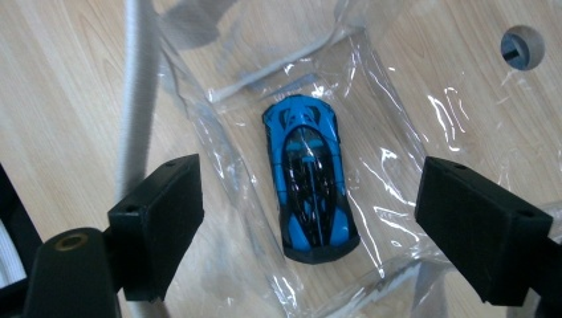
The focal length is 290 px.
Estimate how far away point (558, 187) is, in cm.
30.3
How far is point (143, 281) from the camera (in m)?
0.068
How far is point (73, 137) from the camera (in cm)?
27.1
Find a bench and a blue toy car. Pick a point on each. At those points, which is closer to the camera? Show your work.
Bench: pixel (522, 45), depth ≈ 30.9 cm
Blue toy car: pixel (308, 178), depth ≈ 25.7 cm
Compare the depths: 25.7 < 30.9
Answer: blue toy car
